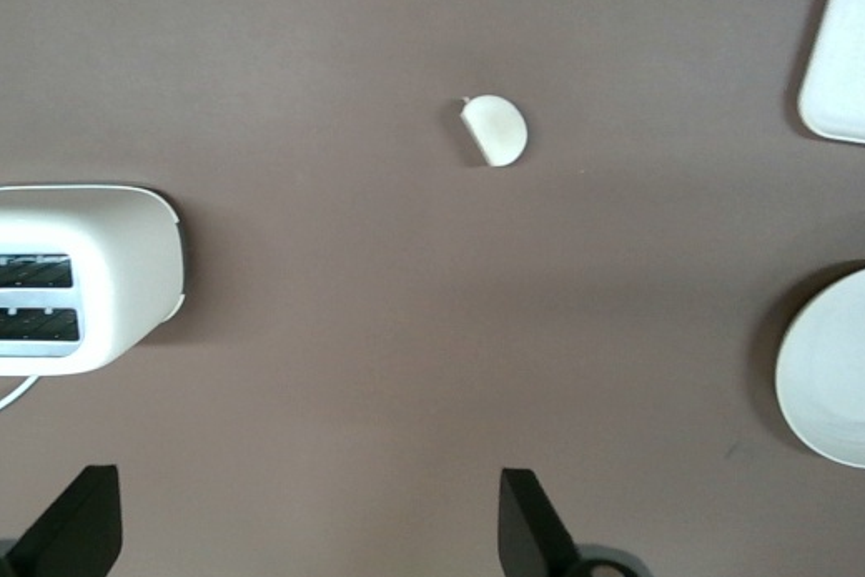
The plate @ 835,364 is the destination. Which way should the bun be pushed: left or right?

Right.

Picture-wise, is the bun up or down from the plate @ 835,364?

Up.

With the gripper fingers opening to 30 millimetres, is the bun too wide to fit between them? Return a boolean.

True

